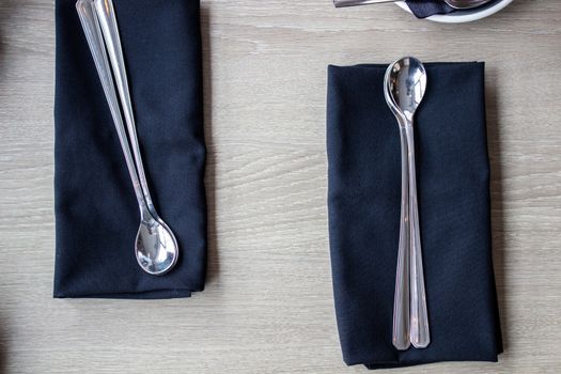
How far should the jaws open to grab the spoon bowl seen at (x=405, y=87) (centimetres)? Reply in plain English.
The real-world width of the spoon bowl seen at (x=405, y=87) is close to 2.8 cm.
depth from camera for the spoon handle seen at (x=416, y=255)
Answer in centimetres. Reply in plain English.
Measured from the camera, the spoon handle seen at (x=416, y=255) is 78.9 cm away.
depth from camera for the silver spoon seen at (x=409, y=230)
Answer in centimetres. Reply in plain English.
The distance between the lens and the silver spoon seen at (x=409, y=230) is 79.2 cm.
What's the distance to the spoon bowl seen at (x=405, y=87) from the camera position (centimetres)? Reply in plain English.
The spoon bowl seen at (x=405, y=87) appears at a camera distance of 79.8 cm.
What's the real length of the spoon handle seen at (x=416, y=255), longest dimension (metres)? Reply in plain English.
Physically, the spoon handle seen at (x=416, y=255) is about 0.154 m in length.
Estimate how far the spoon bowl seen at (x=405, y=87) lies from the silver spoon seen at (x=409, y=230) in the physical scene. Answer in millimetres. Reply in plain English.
The Euclidean distance from the silver spoon seen at (x=409, y=230) to the spoon bowl seen at (x=405, y=87) measures 100 mm.
